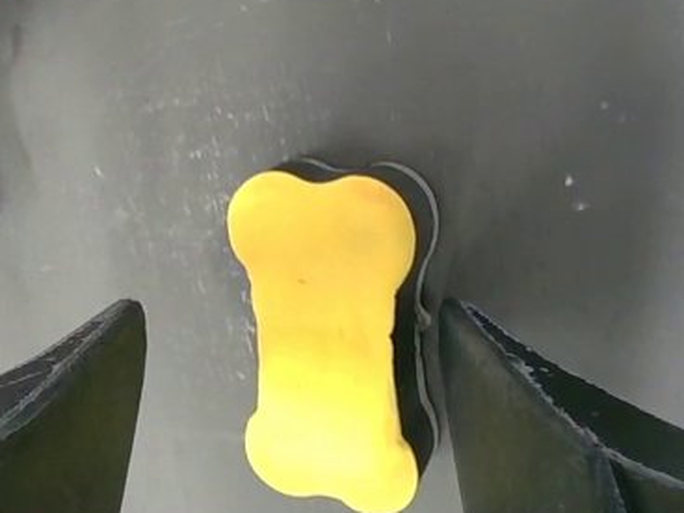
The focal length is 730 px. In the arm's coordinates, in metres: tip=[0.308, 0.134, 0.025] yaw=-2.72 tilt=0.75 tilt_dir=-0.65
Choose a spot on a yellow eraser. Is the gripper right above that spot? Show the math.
Yellow eraser: pixel (326, 248)
Going straight down, the gripper lands at: (293, 315)
Error right in the picture ~ 0.008 m
Error up in the picture ~ 0.016 m
Picture right, in the arm's axes = (cos(yaw), sin(yaw)) = (cos(-2.72), sin(-2.72)) = (-0.912, -0.409)
Picture up, in the arm's axes = (-sin(yaw), cos(yaw)) = (0.409, -0.912)
Move = error right * picture right + error up * picture up = 0.008 * (-0.912, -0.409) + 0.016 * (0.409, -0.912) = (-0.001, -0.018) m
Target = tip + move = (0.308, 0.134) + (-0.001, -0.018) = (0.307, 0.116) m
Distance to move = sqrt((-0.001)**2 + (-0.018)**2) = 0.018 m
Lined up (within 0.02 m)? 0.018 < 0.02, so yes
